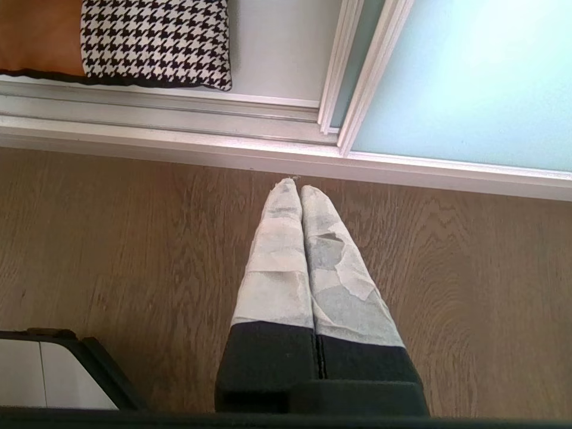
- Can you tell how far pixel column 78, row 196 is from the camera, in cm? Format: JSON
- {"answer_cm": 70.8}
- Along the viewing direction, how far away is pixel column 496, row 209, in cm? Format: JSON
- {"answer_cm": 75.6}
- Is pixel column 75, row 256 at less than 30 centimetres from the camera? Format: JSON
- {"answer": false}
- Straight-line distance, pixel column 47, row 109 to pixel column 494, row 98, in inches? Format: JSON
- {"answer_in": 28.4}
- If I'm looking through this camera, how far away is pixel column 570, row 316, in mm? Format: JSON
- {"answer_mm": 718}
